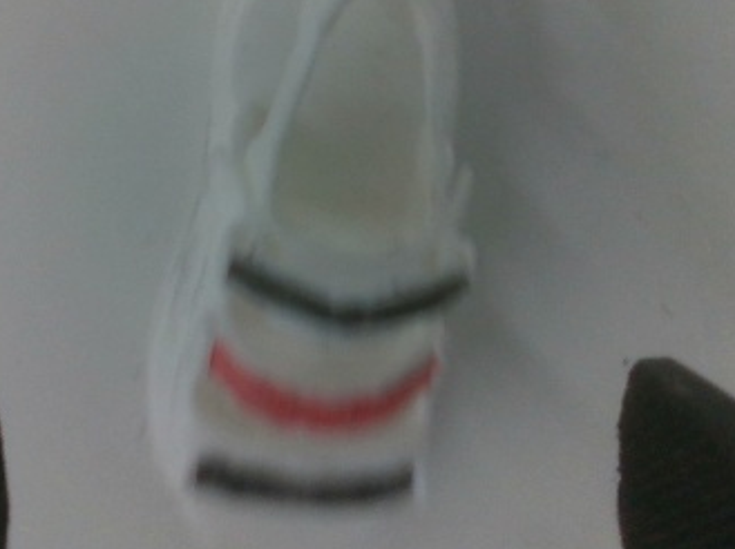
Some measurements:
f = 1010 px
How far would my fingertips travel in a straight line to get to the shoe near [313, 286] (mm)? 48
